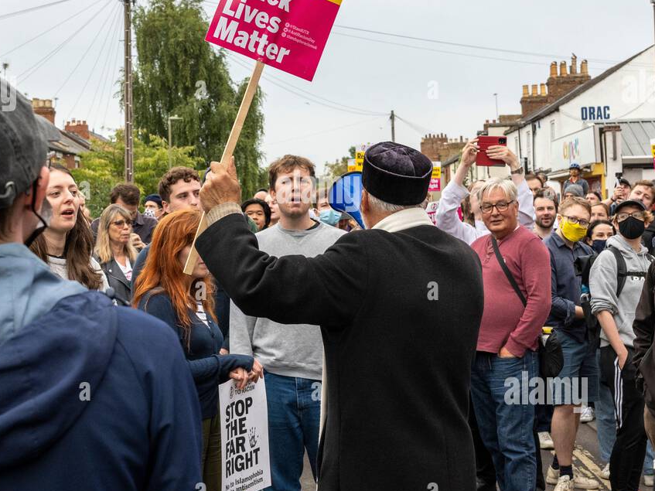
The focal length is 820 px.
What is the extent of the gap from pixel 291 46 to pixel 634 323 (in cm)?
286

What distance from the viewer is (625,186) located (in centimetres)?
1342

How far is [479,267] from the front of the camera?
3.10 metres

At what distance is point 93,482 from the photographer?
143cm

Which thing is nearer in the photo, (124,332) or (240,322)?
(124,332)

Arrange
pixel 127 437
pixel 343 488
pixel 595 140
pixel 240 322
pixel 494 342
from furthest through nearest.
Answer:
pixel 595 140, pixel 494 342, pixel 240 322, pixel 343 488, pixel 127 437

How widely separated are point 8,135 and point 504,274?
4819 mm

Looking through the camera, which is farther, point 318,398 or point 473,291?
point 318,398

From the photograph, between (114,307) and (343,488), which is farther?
(343,488)

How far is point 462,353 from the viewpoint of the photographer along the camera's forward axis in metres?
2.97

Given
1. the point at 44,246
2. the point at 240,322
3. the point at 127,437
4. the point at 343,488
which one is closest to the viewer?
the point at 127,437

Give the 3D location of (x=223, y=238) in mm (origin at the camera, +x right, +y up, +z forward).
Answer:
(-345, 23, 2715)

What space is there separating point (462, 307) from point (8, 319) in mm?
1876

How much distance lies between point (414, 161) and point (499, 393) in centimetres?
314

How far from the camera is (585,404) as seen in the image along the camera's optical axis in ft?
23.5

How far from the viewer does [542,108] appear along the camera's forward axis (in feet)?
148

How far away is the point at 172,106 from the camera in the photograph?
121ft

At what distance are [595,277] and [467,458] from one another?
11.5ft

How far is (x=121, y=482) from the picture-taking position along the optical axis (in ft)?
4.84

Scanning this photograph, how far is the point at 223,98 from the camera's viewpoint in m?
36.6

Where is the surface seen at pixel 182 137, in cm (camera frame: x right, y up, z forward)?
(-654, 490, 3682)

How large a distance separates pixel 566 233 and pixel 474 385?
2023 mm

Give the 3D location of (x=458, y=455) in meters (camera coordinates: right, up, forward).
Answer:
(0.47, -0.75, 2.95)
